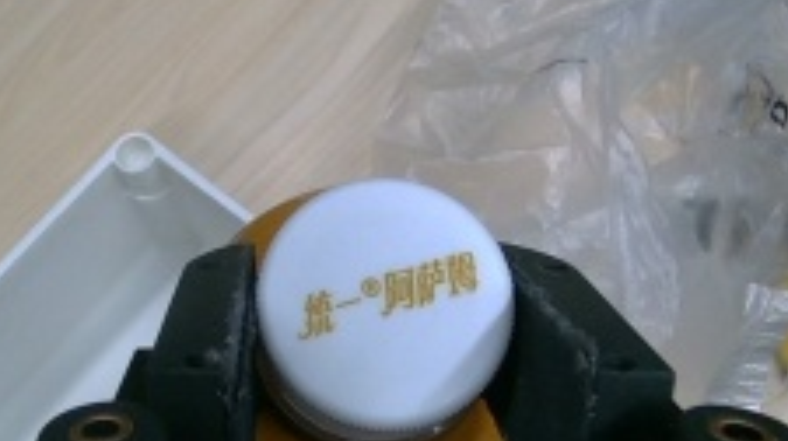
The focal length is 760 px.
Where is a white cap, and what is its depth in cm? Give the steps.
Location: (383, 274)
Edges: (259, 323), (511, 300)
Apparent size = √((511 - 259)² + (323 - 300)²) = 253 px
Real size ≈ 3.0 cm
Depth = focal length × real size / apparent size = 760 × 3.0 / 253 = 9.0 cm
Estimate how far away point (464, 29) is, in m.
0.348
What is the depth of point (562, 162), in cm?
28.5
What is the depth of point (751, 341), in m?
0.224
